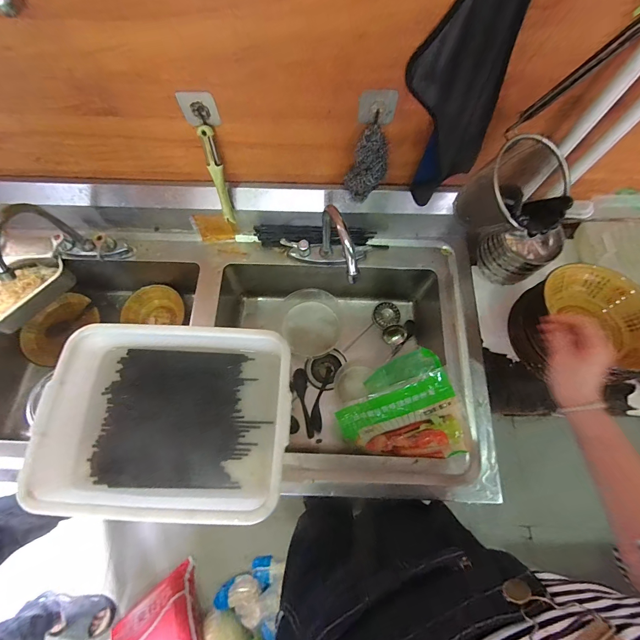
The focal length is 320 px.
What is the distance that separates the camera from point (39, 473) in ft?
1.67

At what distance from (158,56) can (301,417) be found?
28.47 inches

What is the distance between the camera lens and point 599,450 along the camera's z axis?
0.39 meters

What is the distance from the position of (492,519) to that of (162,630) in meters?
1.18

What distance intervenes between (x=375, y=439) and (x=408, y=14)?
0.66 meters

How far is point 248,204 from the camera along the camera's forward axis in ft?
2.43

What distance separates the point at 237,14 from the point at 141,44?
141 millimetres

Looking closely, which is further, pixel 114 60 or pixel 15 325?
pixel 15 325

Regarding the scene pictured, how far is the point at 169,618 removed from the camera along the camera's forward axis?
96.4 centimetres

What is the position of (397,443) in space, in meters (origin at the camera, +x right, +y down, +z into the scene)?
(0.151, 0.241, 0.628)

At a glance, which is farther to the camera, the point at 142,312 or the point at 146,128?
the point at 142,312

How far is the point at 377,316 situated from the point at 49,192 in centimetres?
79.8

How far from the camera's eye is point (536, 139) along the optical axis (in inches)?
18.05

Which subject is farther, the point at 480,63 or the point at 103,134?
the point at 103,134

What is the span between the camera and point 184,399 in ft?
2.04

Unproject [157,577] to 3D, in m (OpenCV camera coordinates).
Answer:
(-0.569, 0.903, 1.128)

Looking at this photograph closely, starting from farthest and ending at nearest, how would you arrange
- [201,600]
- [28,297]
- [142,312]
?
1. [201,600]
2. [142,312]
3. [28,297]

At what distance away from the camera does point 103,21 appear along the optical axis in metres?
0.41

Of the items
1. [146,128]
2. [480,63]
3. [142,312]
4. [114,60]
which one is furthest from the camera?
[142,312]

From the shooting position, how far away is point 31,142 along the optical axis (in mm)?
587

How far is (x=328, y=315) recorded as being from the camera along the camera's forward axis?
0.84 meters

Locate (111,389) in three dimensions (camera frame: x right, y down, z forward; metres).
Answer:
(-0.401, 0.134, 0.620)

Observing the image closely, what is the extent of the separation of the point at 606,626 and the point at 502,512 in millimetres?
1312
